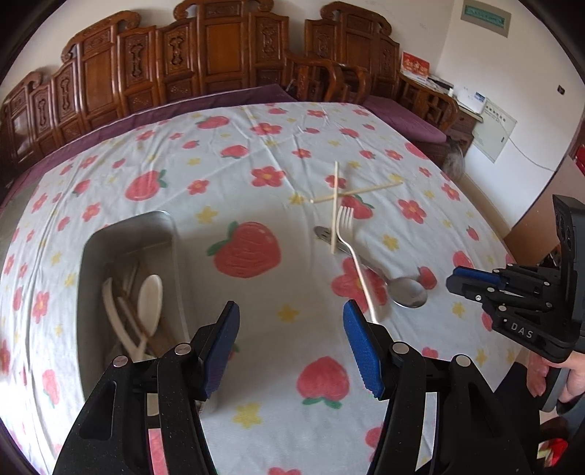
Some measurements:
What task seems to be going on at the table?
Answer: A robot seems to be sorting utensils from the table into a grey container.
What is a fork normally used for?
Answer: It is used to pick up and eat food.
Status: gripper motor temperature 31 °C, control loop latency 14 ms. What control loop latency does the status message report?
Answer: 14 ms
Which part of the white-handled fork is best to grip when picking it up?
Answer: Its handle, not the prongs
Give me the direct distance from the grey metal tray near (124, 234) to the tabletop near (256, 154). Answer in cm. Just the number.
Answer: 26.2
